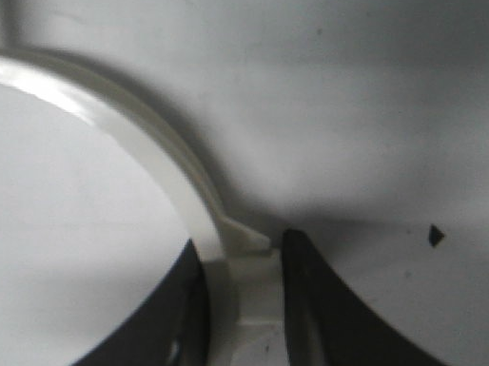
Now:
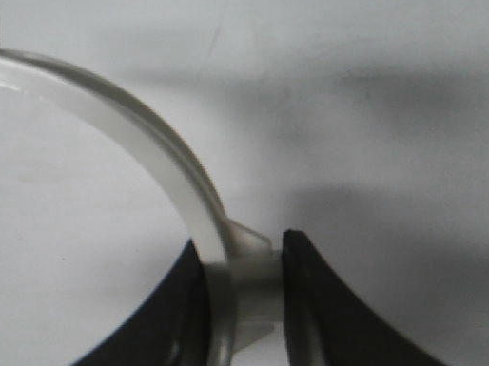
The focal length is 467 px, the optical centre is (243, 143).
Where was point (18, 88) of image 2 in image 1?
moved
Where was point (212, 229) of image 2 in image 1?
moved
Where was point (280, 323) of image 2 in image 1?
on the gripper
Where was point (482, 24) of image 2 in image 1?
out of view
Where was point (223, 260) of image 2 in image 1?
moved
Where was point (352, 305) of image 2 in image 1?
on the gripper
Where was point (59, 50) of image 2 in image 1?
out of view
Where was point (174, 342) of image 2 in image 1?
on the gripper
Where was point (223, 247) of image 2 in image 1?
moved
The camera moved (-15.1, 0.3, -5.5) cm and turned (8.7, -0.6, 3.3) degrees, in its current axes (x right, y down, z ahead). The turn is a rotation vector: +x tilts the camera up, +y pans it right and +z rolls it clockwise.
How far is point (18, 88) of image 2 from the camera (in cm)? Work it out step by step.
Same point in image 1: it moved, so can't triangulate
Depth ≈ 9.6 cm
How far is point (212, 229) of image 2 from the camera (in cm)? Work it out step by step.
Same point in image 1: it moved, so can't triangulate
Depth ≈ 9.8 cm
